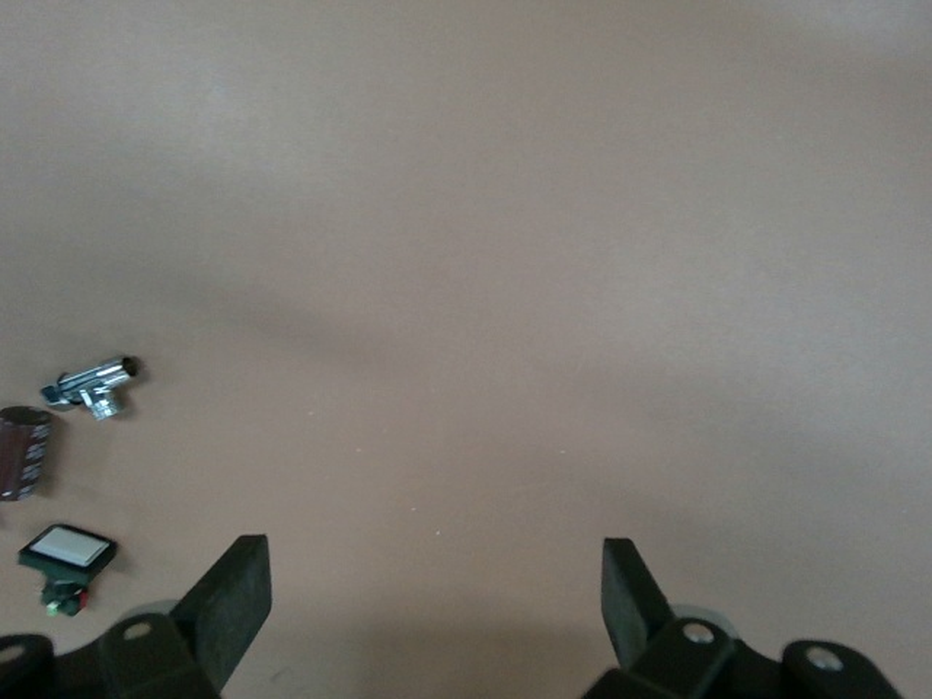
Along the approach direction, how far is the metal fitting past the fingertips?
Roughly 0.216 m

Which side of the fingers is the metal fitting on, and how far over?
Left: 0.248 m

